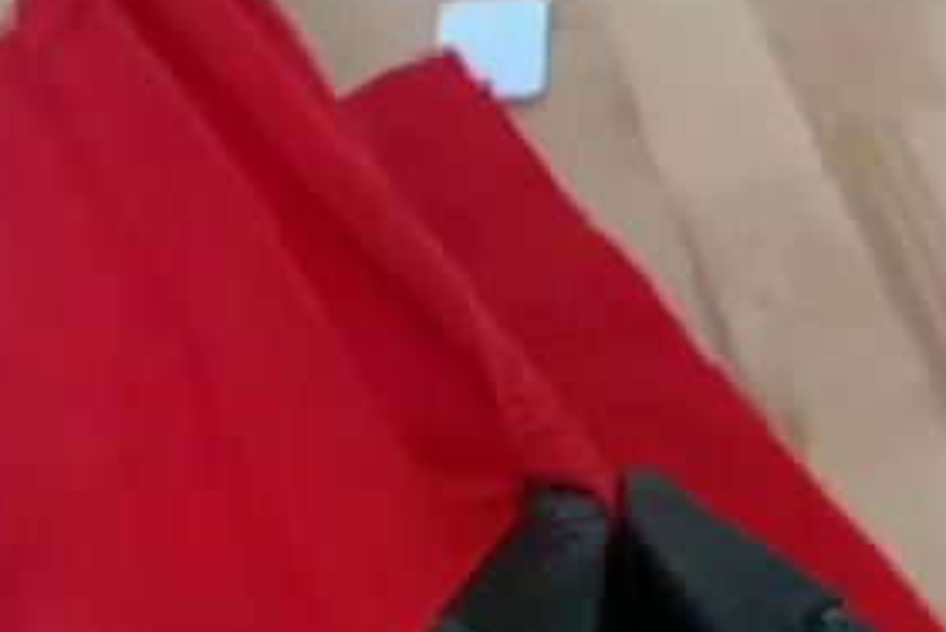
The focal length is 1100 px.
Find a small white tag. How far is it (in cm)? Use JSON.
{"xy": [491, 25], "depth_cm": 35.2}
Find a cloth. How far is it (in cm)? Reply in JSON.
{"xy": [133, 403], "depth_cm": 24.3}
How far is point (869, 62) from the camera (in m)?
0.337
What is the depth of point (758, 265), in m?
0.289
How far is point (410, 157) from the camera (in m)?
0.306
